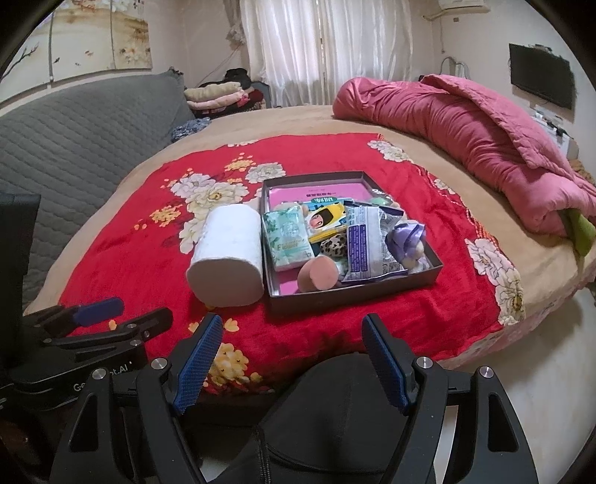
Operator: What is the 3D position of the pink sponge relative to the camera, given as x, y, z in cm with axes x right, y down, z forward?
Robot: (2.5, 2.2, 24.2)
